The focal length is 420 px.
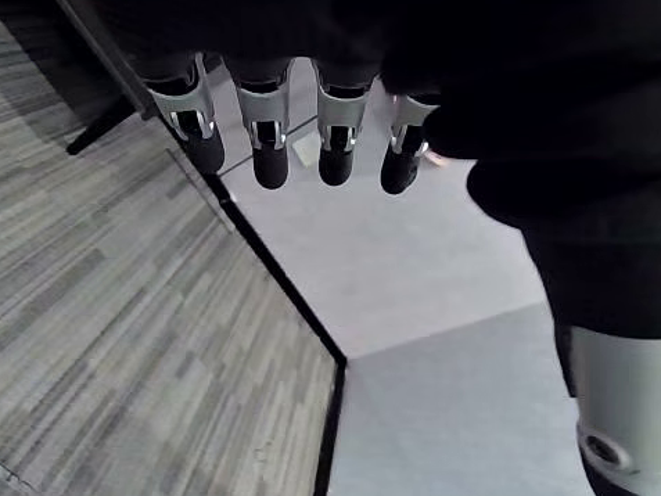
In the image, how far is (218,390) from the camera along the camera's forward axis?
3.579 feet

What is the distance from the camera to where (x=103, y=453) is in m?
0.779

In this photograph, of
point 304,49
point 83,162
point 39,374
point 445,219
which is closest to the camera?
point 304,49

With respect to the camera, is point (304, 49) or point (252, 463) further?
point (252, 463)

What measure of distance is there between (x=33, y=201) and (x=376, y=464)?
3.707 feet

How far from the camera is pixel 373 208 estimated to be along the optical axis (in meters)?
1.404

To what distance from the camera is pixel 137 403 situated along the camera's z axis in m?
0.879

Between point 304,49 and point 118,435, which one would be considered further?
point 118,435

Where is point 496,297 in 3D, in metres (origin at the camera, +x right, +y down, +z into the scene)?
(0.612, 0.182, 1.501)

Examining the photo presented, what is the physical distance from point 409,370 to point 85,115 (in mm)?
1273

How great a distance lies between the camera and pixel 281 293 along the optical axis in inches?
61.56

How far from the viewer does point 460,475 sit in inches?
42.89

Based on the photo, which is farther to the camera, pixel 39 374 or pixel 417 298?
pixel 417 298

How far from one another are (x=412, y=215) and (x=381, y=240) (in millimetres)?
141

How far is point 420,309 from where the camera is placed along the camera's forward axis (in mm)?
1582

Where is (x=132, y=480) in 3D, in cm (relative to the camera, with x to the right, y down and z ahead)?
(-38.0, 44.6, 80.5)

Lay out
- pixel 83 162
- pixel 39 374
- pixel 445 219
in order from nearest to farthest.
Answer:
pixel 39 374 → pixel 83 162 → pixel 445 219

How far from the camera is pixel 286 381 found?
137.0cm

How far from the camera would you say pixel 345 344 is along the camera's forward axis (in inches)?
67.68

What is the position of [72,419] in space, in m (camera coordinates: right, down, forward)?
(-0.460, 0.307, 0.758)

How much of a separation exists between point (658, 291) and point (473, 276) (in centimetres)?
145.0

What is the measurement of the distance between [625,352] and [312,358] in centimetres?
152.4

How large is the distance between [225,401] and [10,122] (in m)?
0.788
